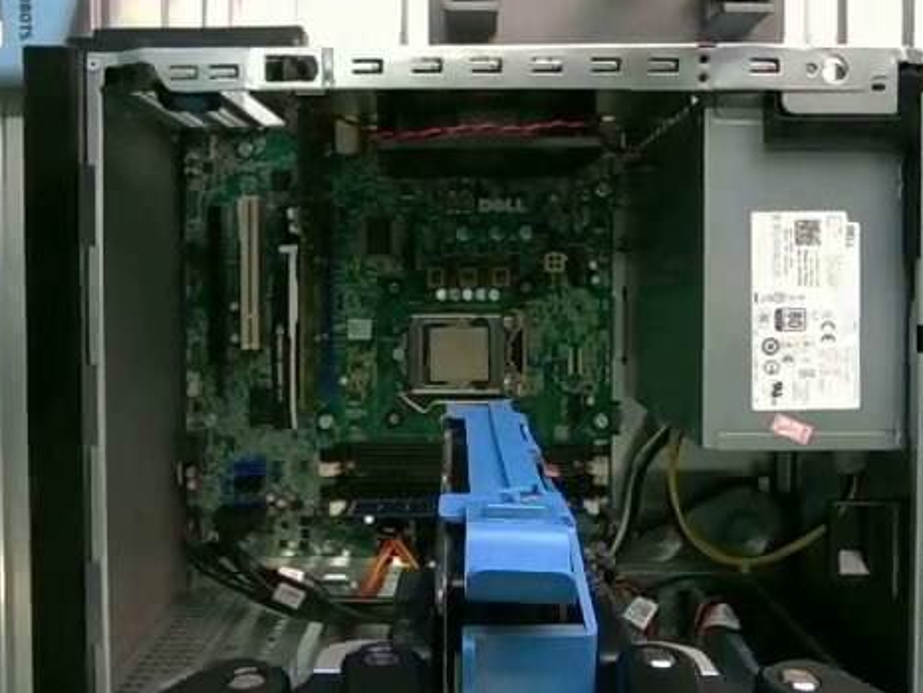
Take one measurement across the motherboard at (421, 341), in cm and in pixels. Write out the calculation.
Physical size ≈ 24.1 cm
Edge pixels: (188, 340), (613, 343)
Apparent size = √((613 - 188)² + (343 - 340)²) = 425 px
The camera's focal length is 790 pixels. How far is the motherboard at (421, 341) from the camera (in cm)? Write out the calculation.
Depth = focal length · physical size / apparent size = 790 · 24.1 / 425 = 44.8 cm
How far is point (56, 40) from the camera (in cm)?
42.1
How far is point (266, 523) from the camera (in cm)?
44.6
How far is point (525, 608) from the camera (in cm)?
13.2
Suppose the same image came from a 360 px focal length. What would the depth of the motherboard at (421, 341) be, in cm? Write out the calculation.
Depth = focal length · physical size / apparent size = 360 · 24.1 / 425 = 20.4 cm
